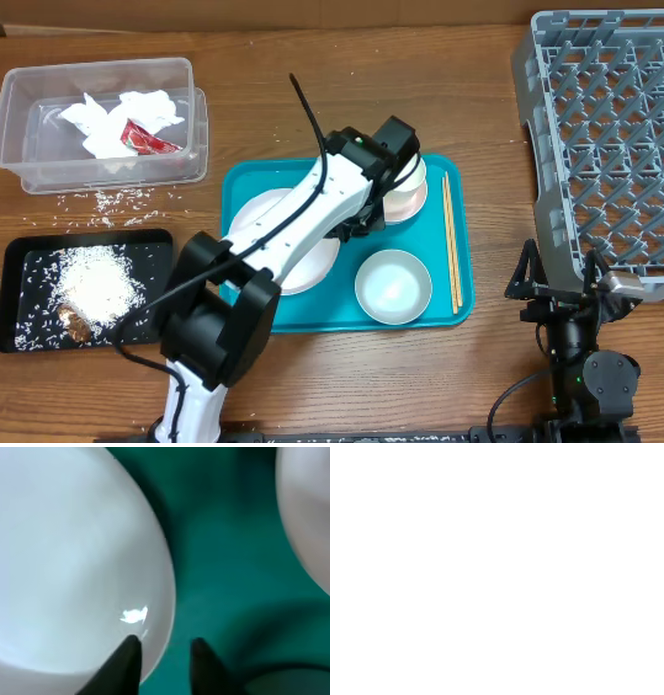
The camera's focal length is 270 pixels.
sideways move needed to align with the plate at (27, 546)?
My estimate is 8.2 centimeters left.

Compute the up-down displacement of the plate at (27, 546) from the gripper's pointing axis in the gripper's own frame.
About 0.8 centimeters up.

